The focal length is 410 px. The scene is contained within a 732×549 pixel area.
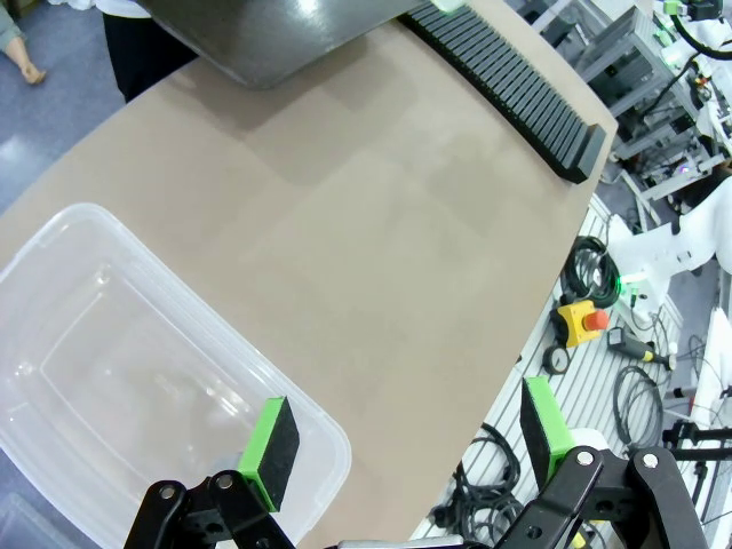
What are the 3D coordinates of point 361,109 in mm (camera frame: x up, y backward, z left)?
(239, -547, 6)

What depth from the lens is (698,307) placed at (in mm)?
2451

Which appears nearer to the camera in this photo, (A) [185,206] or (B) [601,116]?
(A) [185,206]

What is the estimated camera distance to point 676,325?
3.173 feet

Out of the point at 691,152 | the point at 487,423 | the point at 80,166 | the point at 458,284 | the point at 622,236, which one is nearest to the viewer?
the point at 80,166

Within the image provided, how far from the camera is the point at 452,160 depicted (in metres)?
0.584

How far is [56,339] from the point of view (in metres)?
0.337

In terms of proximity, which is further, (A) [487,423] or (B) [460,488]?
(A) [487,423]

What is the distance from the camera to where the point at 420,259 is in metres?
0.520

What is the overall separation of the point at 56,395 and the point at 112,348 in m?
0.082

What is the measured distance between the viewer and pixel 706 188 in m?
2.313

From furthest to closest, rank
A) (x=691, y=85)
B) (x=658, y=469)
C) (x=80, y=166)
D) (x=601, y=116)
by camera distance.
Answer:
(x=691, y=85) > (x=601, y=116) > (x=80, y=166) > (x=658, y=469)

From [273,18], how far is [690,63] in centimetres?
243.5

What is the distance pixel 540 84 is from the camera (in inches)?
27.63

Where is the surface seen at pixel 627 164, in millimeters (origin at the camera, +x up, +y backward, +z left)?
(835, -2486, -1871)

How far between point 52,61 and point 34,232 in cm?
158.3

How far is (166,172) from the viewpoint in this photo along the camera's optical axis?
0.425 meters

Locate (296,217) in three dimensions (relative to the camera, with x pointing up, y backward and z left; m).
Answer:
(0.073, -0.472, 0.080)

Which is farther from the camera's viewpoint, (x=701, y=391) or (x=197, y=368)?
(x=701, y=391)

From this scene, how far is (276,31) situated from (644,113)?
257.5 centimetres

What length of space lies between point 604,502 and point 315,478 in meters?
0.292

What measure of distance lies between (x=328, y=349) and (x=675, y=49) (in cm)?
250.9

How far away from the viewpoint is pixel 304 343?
438 millimetres
